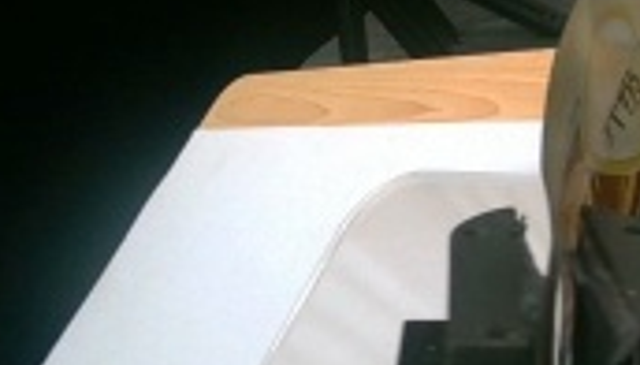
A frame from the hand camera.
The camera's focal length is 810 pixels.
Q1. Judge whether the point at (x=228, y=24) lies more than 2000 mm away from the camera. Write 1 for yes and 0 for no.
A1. 0

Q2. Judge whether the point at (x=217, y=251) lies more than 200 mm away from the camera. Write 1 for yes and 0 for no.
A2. 1

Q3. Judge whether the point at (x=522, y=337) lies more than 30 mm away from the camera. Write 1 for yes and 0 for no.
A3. 1

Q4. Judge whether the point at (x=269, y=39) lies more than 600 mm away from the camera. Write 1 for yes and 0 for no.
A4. 1

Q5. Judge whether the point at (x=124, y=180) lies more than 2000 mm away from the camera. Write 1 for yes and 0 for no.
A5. 0

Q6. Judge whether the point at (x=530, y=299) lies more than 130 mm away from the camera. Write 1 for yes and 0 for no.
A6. 0

